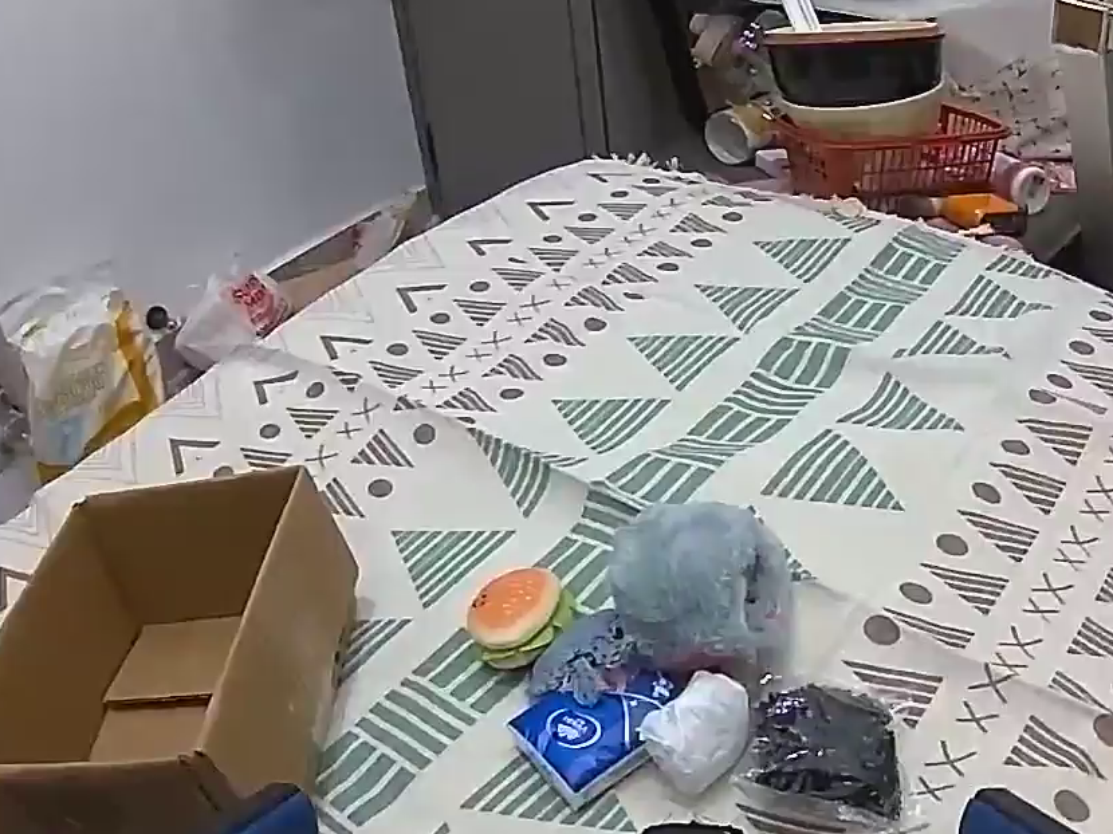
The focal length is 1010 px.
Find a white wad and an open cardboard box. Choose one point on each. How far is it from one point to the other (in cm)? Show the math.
White wad: at (696, 731), depth: about 40.4 cm
Open cardboard box: at (150, 668), depth: about 51.5 cm
Gap in the image plane: about 29.7 cm
Depth gap = 51.5 - 40.4 = 11.1 cm
Distance = sqrt(gap in the image plane^2 + depth gap^2) = sqrt(29.7^2 + 11.1^2) = 31.7 cm
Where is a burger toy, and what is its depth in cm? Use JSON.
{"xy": [522, 614], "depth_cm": 47.1}
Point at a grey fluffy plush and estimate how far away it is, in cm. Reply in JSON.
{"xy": [703, 581], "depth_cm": 41.2}
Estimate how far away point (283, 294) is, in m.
1.65
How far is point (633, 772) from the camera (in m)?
0.43
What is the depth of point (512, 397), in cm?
67.1
